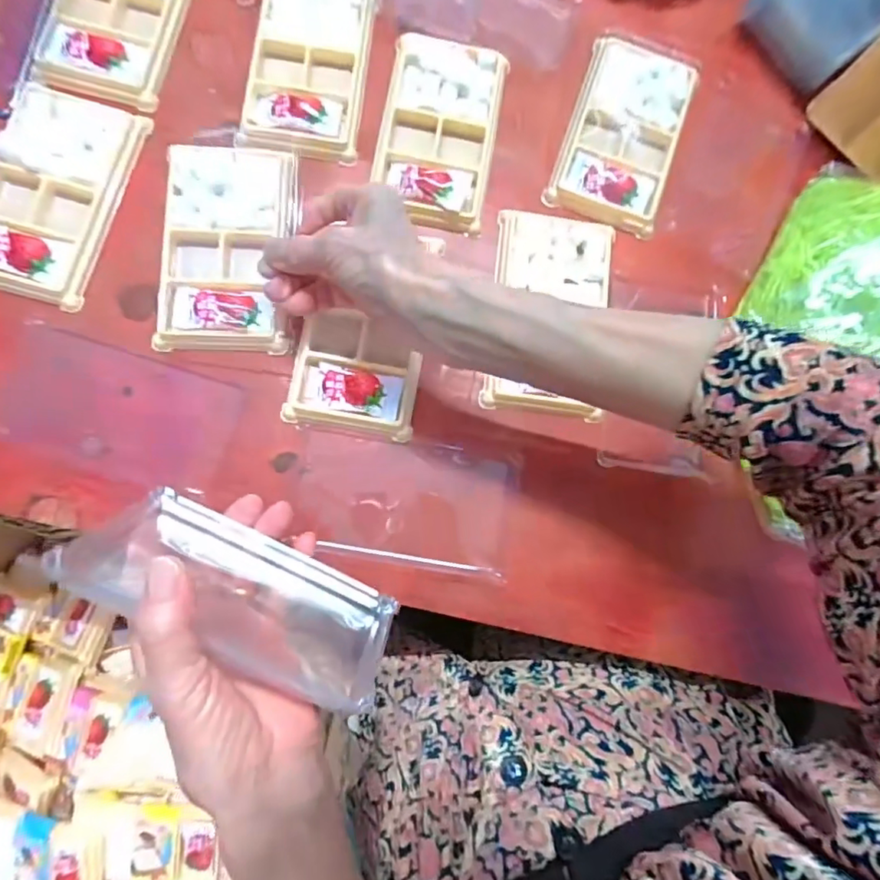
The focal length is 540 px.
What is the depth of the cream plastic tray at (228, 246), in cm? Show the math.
Opposite edges: (234, 147), (220, 350)
Actual size ≈ 13.0 cm
Apparent size = √((234 − 220)² + (350 − 147)²) = 203 px
Distance from the camera = focal length × actual size / apparent size = 540 × 13.0 / 203 = 34.6 cm
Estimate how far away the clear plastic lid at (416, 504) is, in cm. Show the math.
Opposite edges: (290, 471), (509, 509)
Actual size ≈ 13.9 cm
Apparent size = √((509 − 290)² + (509 − 471)²) = 222 px
Distance from the camera = focal length × actual size / apparent size = 540 × 13.9 / 222 = 33.8 cm
